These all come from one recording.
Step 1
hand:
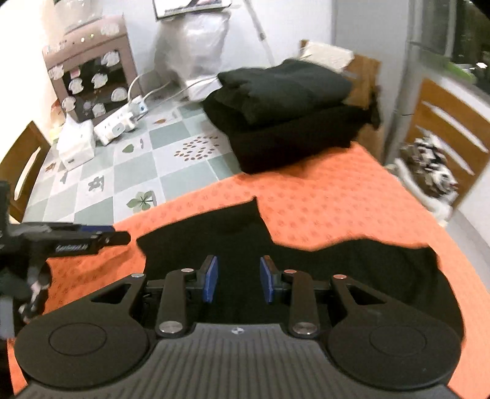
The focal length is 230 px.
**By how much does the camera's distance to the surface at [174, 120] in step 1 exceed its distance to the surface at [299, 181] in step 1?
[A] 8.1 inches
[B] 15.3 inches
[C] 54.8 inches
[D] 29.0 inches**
[A]

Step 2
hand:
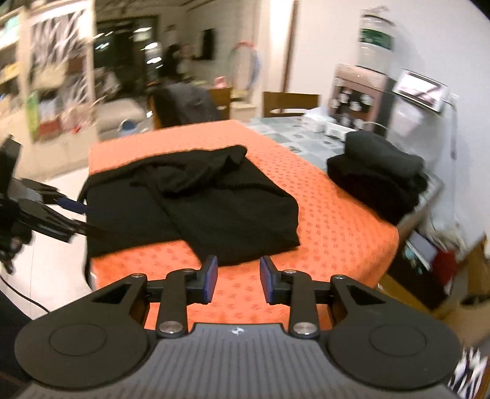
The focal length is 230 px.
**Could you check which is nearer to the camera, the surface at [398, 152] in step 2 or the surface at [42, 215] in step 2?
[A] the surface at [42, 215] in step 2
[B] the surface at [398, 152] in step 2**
[A]

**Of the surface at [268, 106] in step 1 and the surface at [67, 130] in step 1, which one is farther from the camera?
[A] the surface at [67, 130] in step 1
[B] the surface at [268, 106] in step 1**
[A]

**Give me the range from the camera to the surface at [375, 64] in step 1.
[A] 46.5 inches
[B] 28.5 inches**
[B]

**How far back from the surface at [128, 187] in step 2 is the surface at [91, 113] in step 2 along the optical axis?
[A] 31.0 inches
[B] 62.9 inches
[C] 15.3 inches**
[B]

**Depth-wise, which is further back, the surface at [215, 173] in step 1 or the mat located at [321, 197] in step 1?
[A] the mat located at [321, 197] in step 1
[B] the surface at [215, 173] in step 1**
[B]

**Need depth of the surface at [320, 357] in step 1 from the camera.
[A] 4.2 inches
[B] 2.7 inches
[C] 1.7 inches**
[C]

